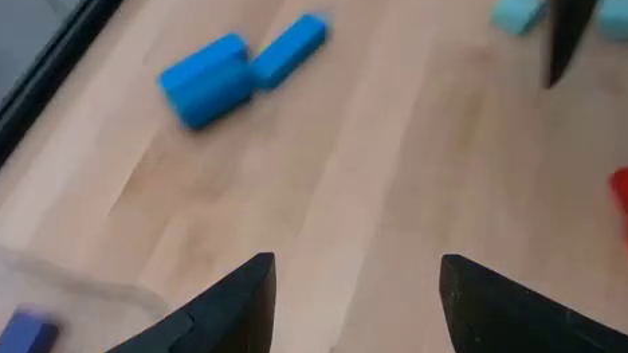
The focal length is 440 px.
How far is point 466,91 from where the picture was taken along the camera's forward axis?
32.8 cm

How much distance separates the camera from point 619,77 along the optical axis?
31.8cm

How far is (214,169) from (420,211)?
0.498 feet

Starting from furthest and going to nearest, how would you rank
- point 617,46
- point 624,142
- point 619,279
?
point 617,46, point 624,142, point 619,279

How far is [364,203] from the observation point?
295mm

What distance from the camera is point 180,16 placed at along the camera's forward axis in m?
0.410

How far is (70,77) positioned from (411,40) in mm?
298

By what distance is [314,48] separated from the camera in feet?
1.204

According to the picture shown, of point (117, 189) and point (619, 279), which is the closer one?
point (619, 279)

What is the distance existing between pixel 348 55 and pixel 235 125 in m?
0.109

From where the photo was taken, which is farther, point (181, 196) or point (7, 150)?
point (7, 150)

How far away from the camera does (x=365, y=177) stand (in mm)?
304

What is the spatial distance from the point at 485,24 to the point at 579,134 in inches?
4.72

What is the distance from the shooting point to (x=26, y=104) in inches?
14.22

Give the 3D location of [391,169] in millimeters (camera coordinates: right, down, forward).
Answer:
(54, -4, 304)

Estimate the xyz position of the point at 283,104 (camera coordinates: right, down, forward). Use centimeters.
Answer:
(-2.4, -5.6, 34.5)

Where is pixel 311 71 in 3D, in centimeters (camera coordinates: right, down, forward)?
(-0.2, -8.4, 35.8)

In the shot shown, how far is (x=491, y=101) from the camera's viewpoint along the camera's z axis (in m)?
0.322

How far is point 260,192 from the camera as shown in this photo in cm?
30.9

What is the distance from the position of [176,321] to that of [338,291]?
0.676 feet

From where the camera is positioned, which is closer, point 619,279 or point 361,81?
point 619,279

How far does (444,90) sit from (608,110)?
0.372 ft

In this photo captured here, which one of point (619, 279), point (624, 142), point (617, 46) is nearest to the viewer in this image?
point (619, 279)
